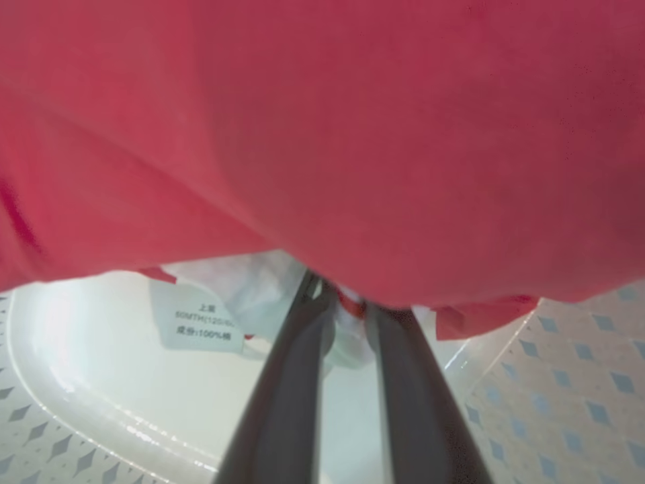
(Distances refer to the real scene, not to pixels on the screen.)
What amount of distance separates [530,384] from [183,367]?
6.23 inches

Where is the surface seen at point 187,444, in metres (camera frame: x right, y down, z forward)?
(-0.071, 0.106, 0.180)

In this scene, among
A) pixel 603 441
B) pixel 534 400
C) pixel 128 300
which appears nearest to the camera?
pixel 603 441

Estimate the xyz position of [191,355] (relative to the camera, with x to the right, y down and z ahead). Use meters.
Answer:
(-0.065, 0.056, 0.172)

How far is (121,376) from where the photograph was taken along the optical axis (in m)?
0.177

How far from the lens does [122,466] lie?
162mm

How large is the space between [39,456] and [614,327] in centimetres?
22.8

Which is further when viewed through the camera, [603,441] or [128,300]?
[128,300]

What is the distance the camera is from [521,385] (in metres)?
0.113

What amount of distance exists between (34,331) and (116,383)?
45 millimetres

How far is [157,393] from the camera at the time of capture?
0.590 feet

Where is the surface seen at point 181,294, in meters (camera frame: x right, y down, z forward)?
(-0.064, 0.024, 0.157)

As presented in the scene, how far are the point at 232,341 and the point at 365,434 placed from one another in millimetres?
83

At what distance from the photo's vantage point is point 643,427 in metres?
0.074

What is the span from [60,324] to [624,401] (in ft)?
0.741

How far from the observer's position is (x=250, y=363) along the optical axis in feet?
0.560

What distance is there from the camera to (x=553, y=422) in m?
0.097

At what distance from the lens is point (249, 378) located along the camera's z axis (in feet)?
0.566

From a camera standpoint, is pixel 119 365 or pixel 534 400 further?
pixel 119 365

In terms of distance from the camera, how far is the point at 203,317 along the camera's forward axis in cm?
16.0

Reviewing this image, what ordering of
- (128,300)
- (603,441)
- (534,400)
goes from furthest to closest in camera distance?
(128,300) → (534,400) → (603,441)
